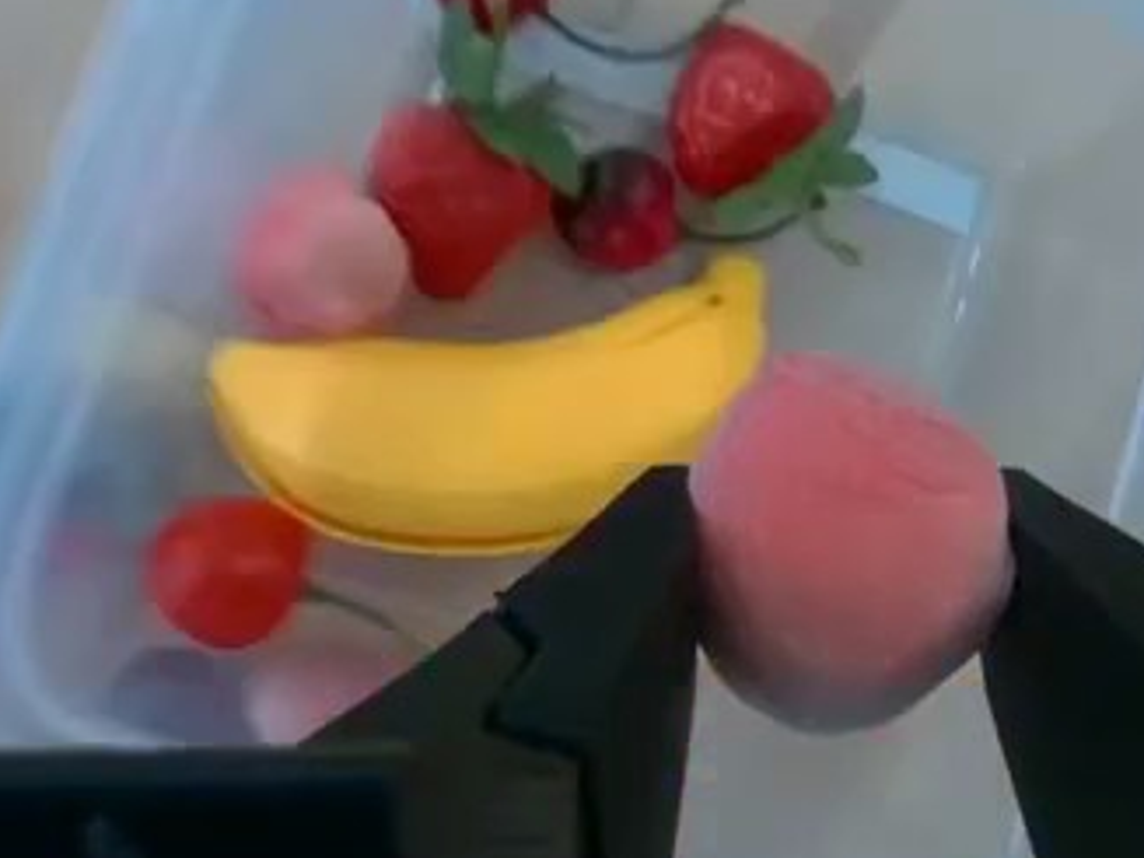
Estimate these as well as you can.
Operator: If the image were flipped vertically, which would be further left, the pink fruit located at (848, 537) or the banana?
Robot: the banana
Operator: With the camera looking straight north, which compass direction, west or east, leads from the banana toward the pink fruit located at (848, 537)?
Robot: east
